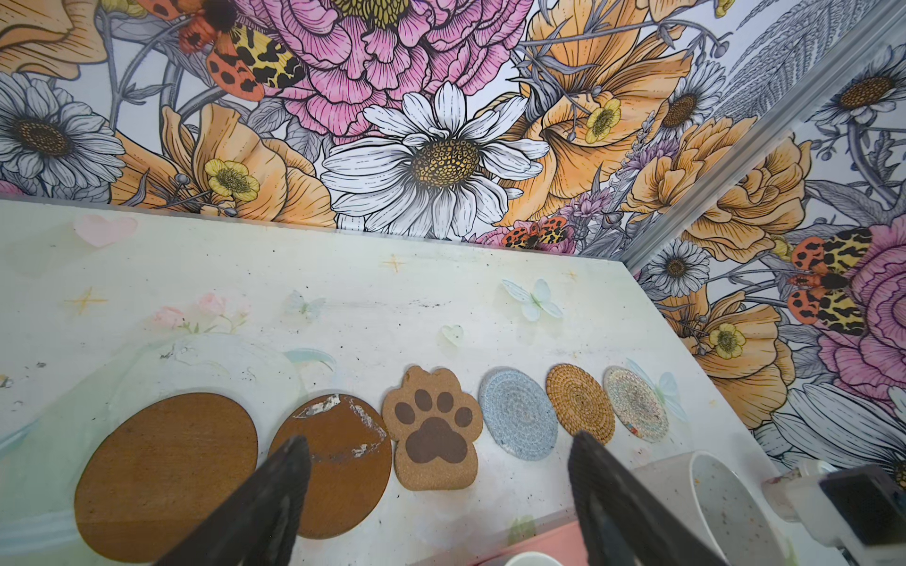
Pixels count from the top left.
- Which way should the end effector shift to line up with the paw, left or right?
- Left.
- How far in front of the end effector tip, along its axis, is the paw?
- ~17.3 cm.
